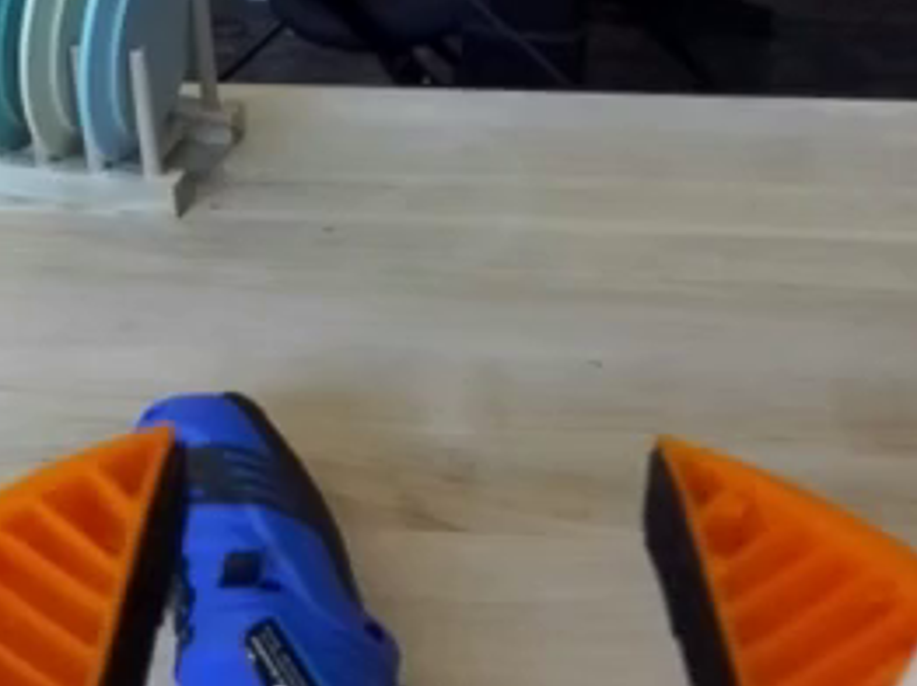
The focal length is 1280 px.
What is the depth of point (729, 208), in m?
0.536
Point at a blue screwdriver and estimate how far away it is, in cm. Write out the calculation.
Location: (292, 663)
Edge pixels: (175, 682), (377, 623)
Size in pixels = √((377 − 175)² + (682 − 623)²) = 210 px
Real size ≈ 5.3 cm
Depth = focal length × real size / size in pixels = 1280 × 5.3 / 210 = 32.3 cm
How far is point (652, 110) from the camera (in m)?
0.597
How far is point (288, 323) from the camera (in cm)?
47.6
